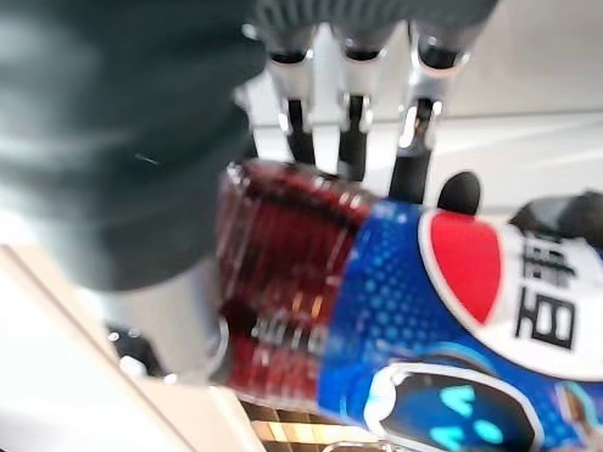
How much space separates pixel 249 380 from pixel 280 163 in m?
0.063

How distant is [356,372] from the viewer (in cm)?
9.2

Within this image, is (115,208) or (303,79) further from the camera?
(303,79)

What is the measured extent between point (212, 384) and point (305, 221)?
5.0 cm

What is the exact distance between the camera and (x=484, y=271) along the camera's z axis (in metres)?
0.095

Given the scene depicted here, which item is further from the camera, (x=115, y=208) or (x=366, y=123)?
(x=366, y=123)

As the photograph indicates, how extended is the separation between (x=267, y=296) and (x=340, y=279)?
0.77 inches

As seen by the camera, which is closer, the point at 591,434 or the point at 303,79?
the point at 591,434

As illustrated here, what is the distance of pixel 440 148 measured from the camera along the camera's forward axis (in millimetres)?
252

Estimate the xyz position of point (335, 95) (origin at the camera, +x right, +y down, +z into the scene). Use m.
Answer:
(0.021, -0.079, 0.237)

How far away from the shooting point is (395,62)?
229 mm

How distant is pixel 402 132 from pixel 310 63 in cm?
5.0

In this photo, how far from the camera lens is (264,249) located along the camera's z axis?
104 millimetres

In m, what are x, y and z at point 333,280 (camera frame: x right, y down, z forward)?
(0.008, 0.014, 0.099)

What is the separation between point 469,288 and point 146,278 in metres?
0.073

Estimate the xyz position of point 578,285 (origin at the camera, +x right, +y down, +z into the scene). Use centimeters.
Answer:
(6.7, 1.4, 9.3)

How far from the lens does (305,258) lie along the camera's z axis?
10.2 cm

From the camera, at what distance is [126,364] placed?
0.083 m

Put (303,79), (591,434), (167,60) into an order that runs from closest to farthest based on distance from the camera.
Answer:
(167,60), (591,434), (303,79)

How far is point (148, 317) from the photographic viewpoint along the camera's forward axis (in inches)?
2.83

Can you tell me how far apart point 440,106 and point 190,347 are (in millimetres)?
115

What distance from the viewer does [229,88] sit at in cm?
5.6

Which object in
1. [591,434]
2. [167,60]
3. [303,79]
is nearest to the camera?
[167,60]
